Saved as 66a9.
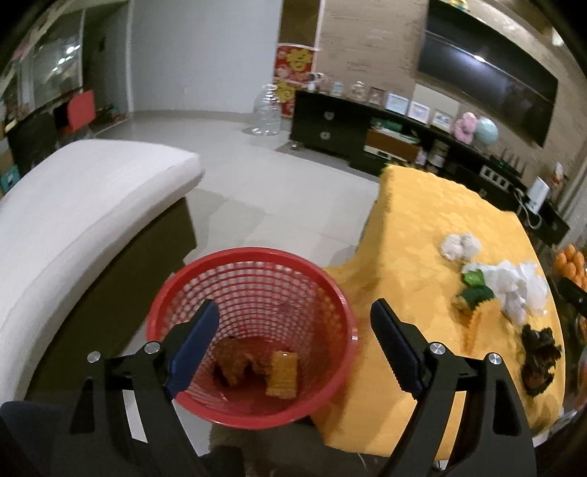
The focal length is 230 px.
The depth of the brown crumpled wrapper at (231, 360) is 288 mm.
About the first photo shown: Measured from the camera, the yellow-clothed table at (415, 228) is 367 mm away.
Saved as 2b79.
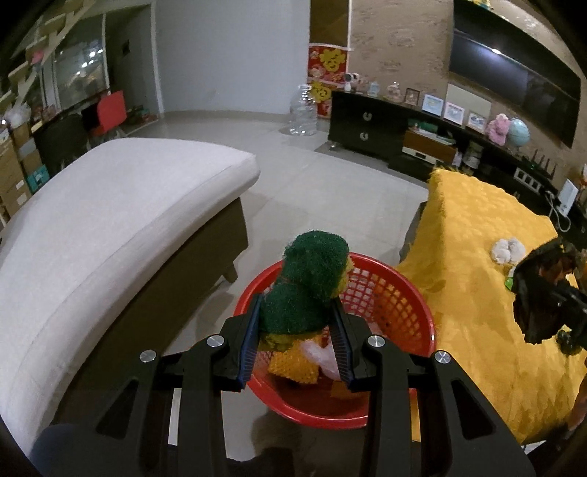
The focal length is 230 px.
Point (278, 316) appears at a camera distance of 101 mm.
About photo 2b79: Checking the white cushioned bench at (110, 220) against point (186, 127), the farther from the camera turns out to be point (186, 127).
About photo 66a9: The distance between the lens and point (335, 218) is 1005 mm.
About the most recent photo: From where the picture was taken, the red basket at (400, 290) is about 250 mm away.
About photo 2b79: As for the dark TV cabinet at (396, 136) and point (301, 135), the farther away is point (301, 135).
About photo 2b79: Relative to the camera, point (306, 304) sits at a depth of 103 mm.
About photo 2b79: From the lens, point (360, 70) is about 1325 mm away.
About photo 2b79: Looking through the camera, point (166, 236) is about 319 mm away.
